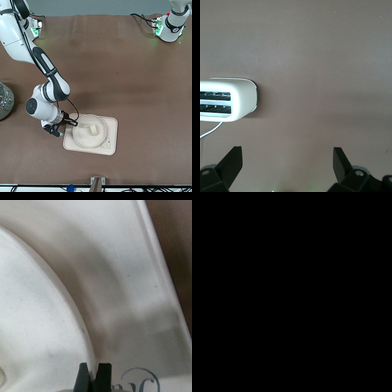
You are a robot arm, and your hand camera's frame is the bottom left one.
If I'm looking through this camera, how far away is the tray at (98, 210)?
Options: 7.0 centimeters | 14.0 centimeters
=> 14.0 centimeters
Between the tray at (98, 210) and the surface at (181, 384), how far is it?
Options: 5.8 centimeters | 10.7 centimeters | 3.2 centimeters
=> 10.7 centimeters
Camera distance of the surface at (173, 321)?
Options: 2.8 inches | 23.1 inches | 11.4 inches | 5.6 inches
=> 5.6 inches
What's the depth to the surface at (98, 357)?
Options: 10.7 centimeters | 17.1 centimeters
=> 17.1 centimeters
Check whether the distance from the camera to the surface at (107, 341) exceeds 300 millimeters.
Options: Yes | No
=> No
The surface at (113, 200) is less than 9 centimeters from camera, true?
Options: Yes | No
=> No
